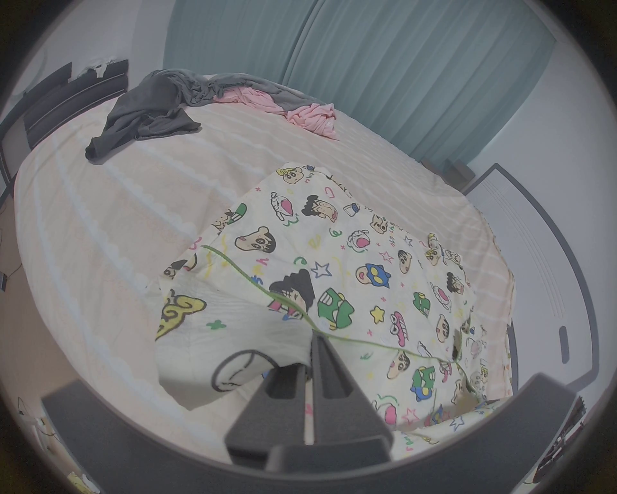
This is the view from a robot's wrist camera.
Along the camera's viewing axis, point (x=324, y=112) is 0.430 m out.
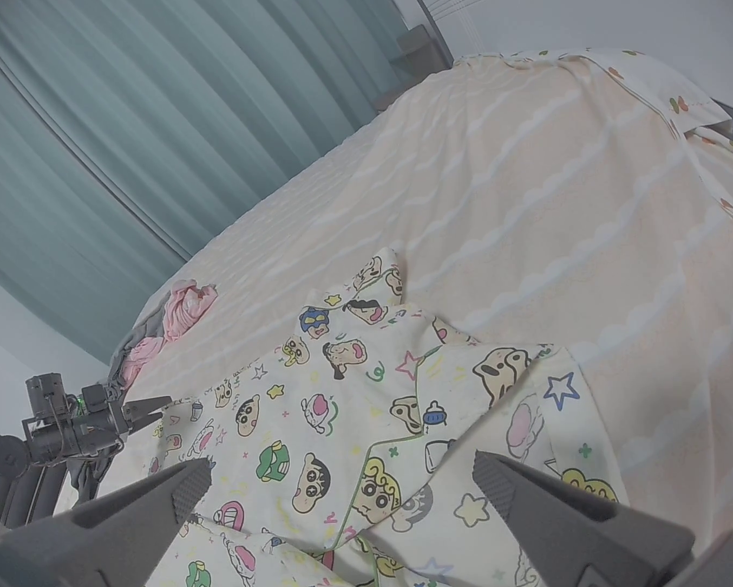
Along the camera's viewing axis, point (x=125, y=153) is 1.093 m out.
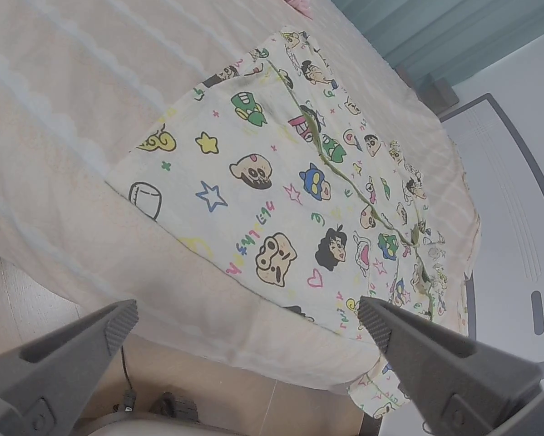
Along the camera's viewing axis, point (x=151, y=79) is 0.173 m out.
